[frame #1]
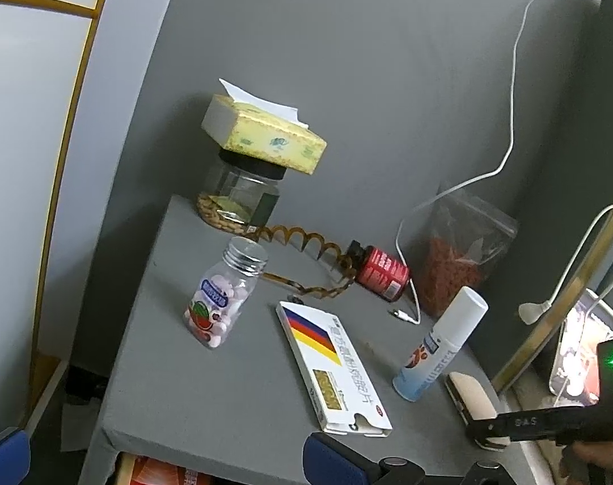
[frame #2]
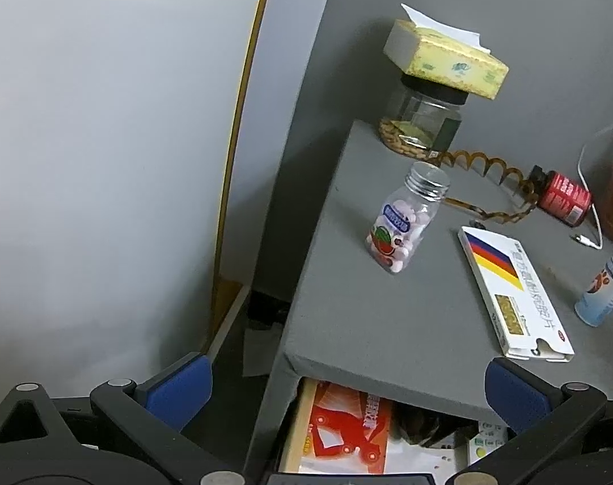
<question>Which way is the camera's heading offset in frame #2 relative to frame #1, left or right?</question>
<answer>left</answer>
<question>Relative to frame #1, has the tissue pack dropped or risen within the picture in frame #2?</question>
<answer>risen</answer>
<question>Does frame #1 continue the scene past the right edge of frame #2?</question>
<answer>yes</answer>
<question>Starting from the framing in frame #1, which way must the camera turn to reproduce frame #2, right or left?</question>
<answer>left</answer>
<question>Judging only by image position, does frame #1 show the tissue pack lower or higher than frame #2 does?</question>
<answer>lower</answer>
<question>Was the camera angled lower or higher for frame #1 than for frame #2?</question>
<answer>higher</answer>
